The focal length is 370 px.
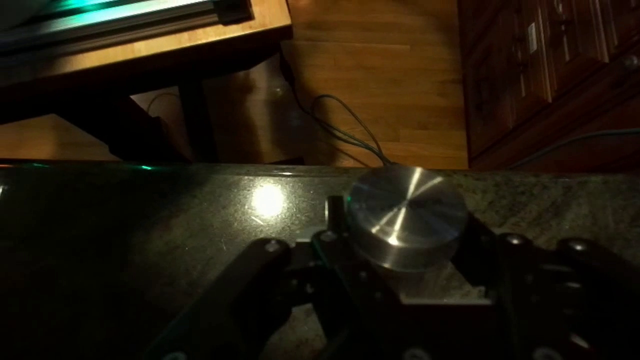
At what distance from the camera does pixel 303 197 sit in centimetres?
37.3

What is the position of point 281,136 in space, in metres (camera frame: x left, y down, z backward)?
(0.149, -0.162, -1.334)

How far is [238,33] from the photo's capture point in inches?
16.87

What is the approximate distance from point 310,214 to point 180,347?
292 mm

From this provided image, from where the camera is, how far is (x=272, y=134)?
1335 millimetres

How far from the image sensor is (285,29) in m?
0.438

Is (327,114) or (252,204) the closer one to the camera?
(252,204)

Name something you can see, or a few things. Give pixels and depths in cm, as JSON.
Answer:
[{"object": "steel-lidded spice bottle", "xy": [409, 218], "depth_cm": 13.2}]

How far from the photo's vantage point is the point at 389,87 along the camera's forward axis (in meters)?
1.417

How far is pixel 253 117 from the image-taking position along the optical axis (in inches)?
53.01

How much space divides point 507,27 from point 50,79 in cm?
107.8

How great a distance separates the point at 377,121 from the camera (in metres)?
1.380

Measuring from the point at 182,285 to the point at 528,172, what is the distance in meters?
0.375

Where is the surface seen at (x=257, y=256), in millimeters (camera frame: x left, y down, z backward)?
(20, 23, -112)

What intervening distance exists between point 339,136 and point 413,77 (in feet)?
1.281

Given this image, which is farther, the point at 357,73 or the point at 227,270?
the point at 357,73

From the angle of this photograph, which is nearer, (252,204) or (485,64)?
(252,204)

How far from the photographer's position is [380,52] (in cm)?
145.1
